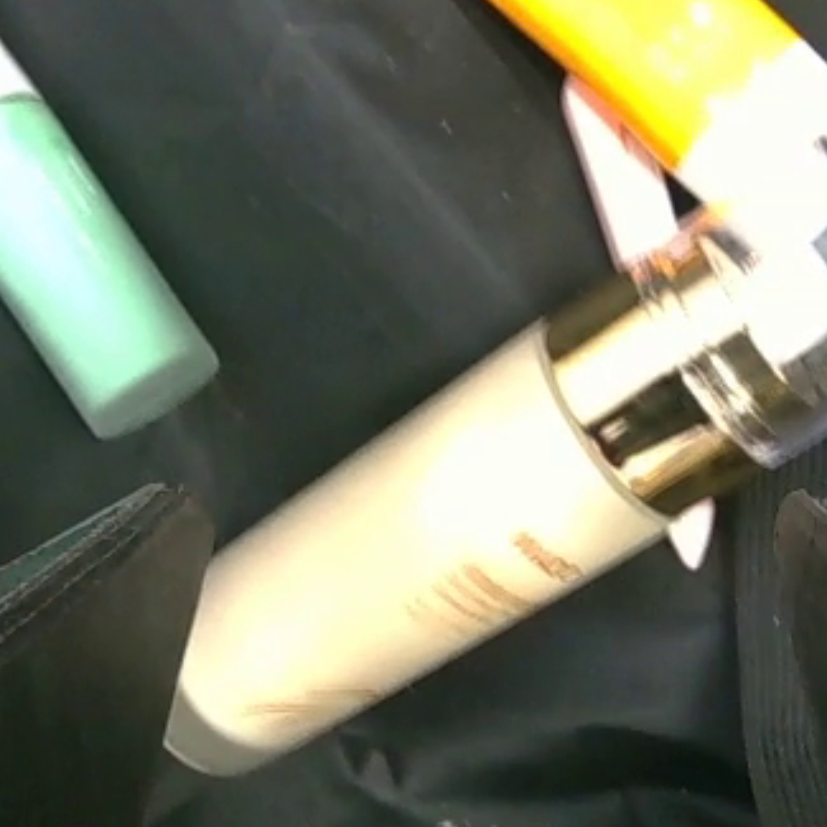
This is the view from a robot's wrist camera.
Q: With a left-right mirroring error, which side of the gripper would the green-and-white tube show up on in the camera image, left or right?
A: Right
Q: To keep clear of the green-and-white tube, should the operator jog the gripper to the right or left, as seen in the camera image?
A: Right
